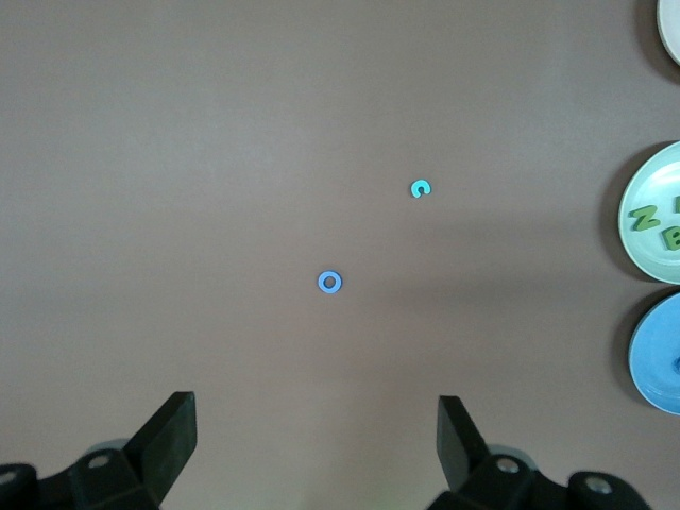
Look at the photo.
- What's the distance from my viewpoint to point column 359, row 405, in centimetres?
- About 63.4 cm.
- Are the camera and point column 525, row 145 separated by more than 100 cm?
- no
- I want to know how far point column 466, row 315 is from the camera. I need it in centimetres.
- Around 60.5 cm.
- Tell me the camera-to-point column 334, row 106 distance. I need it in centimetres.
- Approximately 55.6 cm.
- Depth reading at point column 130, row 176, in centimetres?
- The camera is 57.8 cm from point column 130, row 176.
